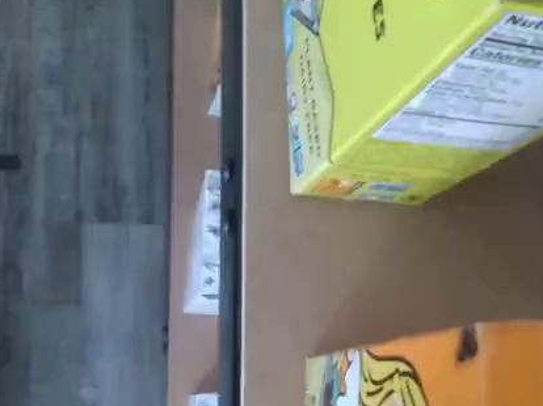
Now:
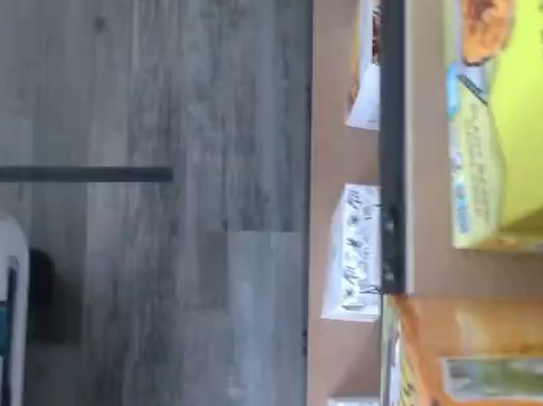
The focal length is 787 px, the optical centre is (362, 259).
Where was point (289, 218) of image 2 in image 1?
[149, 210]
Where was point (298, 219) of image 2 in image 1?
[159, 211]
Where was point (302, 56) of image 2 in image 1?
[163, 44]
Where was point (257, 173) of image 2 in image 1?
[115, 163]
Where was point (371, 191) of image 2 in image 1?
hidden
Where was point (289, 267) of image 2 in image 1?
[149, 262]
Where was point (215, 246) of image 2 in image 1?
[68, 239]
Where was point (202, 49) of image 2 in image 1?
[54, 31]
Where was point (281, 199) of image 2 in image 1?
[140, 191]
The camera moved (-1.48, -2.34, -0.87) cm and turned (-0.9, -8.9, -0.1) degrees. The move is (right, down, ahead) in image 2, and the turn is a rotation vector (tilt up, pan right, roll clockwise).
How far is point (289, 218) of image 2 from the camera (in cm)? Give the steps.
Same point in image 1: (149, 210)
Lens distortion: small
With the camera's turn undone = (149, 210) rotated by (0.9, 8.9, 0.1) degrees = (276, 199)
Disparity in y = 199 - 218 = -19 px
Pixels from centre = 199 - 259 = -60 px
Depth = (focal length * move down - pixels from centre * move ahead) / disparity = (787 * (-2.34) - (-60) * (-0.87)) / (-19) = (-1841.58 - 52.2) / (-19) = -1893.78 / (-19) = 99.7 cm
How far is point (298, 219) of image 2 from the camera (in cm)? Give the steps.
Same point in image 1: (159, 211)
Lens distortion: small
With the camera's turn undone = (159, 211) rotated by (0.9, 8.9, 0.1) degrees = (285, 200)
Disparity in y = 200 - 219 = -19 px
Pixels from centre = 200 - 259 = -59 px
Depth = (focal length * move down - pixels from centre * move ahead) / disparity = (787 * (-2.34) - (-59) * (-0.87)) / (-19) = (-1841.58 - 51.33) / (-19) = -1892.91 / (-19) = 99.6 cm
